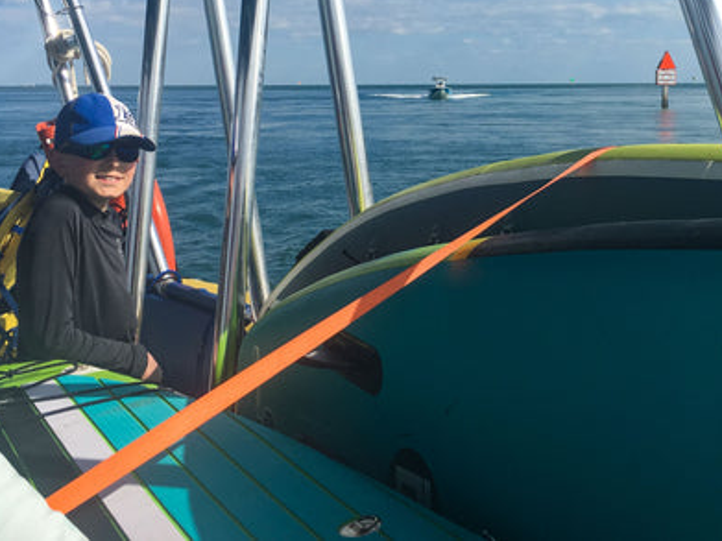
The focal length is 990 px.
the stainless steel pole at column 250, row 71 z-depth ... 2.13 meters
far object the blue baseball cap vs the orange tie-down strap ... the blue baseball cap
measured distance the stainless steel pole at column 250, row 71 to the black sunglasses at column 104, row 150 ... 0.35 meters
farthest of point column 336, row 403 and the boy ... the boy
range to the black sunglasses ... 2.11 meters
